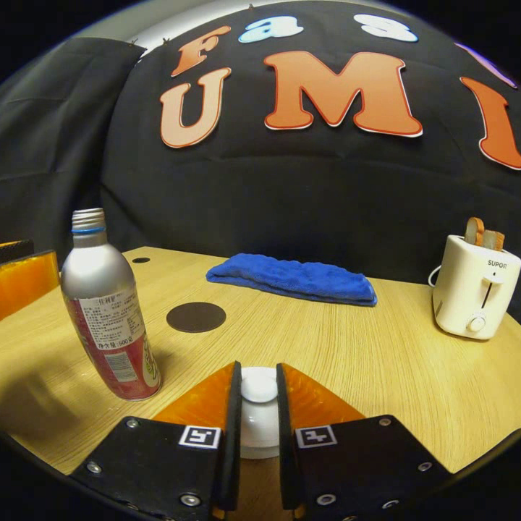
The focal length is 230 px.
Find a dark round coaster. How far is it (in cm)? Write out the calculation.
Pixel: (194, 317)
Edges: (166, 319), (225, 314)
Apparent size = √((225 − 166)² + (319 − 314)²) = 59 px
Physical size ≈ 9.6 cm
Distance = focal length × physical size / apparent size = 230 × 9.6 / 59 = 37.4 cm
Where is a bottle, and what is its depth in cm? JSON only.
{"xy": [98, 277], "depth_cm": 13.2}
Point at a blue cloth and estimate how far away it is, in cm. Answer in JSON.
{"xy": [313, 281], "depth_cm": 46.5}
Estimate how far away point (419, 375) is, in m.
0.201
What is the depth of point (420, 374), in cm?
20.1
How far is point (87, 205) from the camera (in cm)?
71.8
